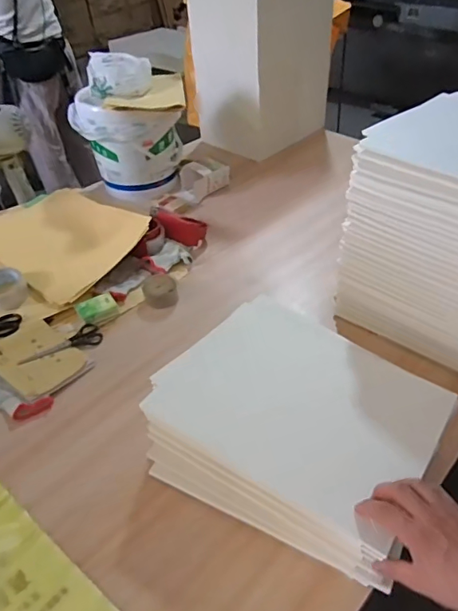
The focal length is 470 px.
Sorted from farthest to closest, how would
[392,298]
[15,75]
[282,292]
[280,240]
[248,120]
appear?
[15,75] → [248,120] → [280,240] → [282,292] → [392,298]

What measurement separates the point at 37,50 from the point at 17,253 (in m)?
1.34

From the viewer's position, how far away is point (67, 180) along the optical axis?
236.5cm

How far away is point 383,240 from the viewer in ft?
2.54

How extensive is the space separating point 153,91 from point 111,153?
0.614 ft

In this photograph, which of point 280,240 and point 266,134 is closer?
point 280,240

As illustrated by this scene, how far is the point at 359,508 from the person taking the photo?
527mm

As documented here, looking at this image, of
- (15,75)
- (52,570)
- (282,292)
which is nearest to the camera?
(52,570)

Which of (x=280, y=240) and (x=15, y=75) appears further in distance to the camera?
(x=15, y=75)

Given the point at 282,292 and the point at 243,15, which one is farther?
the point at 243,15

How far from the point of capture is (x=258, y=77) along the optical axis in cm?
130.4

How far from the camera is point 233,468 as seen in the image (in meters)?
0.68

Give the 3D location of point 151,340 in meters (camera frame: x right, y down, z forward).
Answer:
(-0.152, 0.070, 0.947)

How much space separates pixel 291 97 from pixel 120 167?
0.56 meters

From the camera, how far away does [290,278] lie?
40.71 inches

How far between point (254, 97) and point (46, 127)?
1.24m

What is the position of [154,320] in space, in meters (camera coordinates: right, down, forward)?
(-0.152, 0.032, 0.987)

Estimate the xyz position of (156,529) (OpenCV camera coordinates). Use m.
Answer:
(-0.101, 0.318, 0.668)

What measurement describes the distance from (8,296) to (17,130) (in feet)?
1.55

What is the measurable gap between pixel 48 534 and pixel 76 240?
0.65m

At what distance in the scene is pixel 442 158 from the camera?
838 mm

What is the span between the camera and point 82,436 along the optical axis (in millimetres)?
805

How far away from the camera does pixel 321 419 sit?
702 mm
